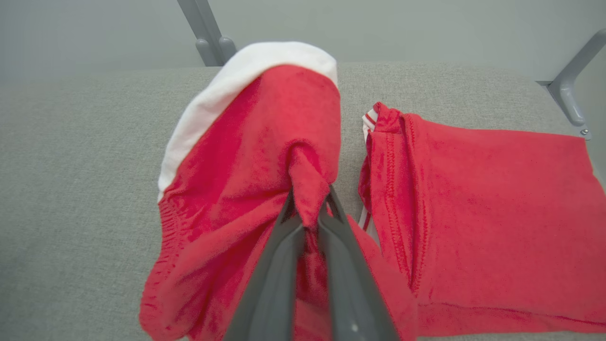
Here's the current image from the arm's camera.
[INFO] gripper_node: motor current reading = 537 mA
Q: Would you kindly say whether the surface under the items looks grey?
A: Yes, it does.
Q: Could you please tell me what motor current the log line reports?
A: The log line reports a motor current of 537 mA.
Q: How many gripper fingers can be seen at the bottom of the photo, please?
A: Two fingers.
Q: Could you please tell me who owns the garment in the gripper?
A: Sorry, the photo can't show that.
Q: What distance is the spot at (246, 156) from the camera at in centimetres? Say it as you would aloud.
A: eleven centimetres
Q: Could you estimate how far the flat red cloth at (492, 213) is from the camera in centimetres? Say it as you would aloud.
A: sixteen centimetres
